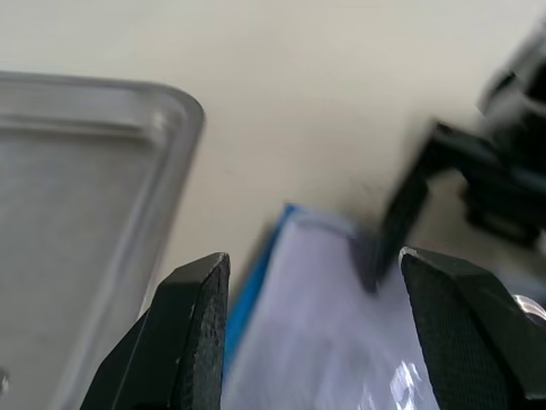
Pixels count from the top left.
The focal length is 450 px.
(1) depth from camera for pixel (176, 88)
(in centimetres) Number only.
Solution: 28.8
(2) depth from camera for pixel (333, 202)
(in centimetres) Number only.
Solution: 22.1
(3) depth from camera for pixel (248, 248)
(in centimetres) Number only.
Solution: 19.7
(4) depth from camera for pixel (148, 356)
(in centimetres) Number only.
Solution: 6.3
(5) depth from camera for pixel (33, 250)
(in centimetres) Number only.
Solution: 20.2
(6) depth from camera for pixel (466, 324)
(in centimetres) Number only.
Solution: 6.9
